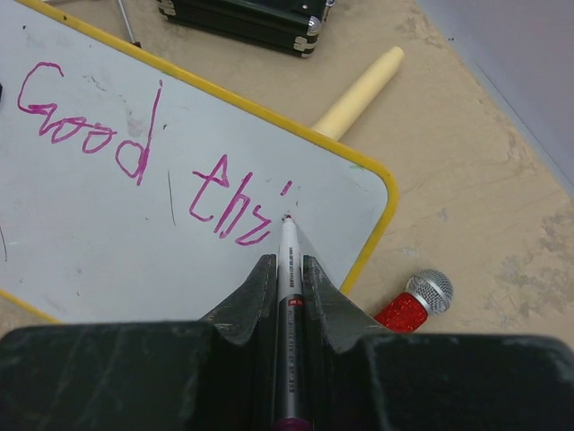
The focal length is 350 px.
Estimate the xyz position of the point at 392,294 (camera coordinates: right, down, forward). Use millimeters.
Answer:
(116, 86, 417)

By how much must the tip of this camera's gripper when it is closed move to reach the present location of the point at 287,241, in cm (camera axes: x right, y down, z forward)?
(-0.2, -0.9, 1.5)

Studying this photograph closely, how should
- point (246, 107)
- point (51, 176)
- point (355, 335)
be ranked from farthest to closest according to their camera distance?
point (51, 176), point (246, 107), point (355, 335)

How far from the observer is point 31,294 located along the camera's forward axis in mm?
256

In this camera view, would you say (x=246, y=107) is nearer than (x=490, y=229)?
Yes

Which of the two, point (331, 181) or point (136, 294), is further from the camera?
point (136, 294)

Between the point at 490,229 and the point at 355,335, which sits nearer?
the point at 355,335

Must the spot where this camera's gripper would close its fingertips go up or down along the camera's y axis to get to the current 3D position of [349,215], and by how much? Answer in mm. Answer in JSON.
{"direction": "up", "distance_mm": 21}

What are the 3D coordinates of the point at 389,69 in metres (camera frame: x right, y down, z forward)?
(0.125, -0.198, 0.460)

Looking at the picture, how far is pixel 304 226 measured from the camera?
0.20m

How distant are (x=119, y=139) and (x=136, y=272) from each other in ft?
0.28

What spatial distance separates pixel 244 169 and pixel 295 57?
33.2cm

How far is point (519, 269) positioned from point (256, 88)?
0.41 metres

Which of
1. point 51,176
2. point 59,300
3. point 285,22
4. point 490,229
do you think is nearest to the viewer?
point 51,176

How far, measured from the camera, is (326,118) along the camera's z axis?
421 mm

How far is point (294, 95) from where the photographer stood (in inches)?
18.11

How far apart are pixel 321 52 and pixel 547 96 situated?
1.022 ft

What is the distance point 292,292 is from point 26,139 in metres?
0.21

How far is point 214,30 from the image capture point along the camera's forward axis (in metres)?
0.46

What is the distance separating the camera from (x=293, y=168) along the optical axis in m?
0.20

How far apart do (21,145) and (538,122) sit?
60.0 cm

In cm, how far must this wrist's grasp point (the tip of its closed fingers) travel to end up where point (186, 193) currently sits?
9.6

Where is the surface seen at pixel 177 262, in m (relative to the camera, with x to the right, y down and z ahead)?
(-0.075, 0.027, 0.227)

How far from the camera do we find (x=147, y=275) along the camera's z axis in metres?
0.23

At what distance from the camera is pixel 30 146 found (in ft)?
0.74

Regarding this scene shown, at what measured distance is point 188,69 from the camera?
0.45 metres

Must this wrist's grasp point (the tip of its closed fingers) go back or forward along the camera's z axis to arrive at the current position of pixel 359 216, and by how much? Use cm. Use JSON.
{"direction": "forward", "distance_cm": 4.8}
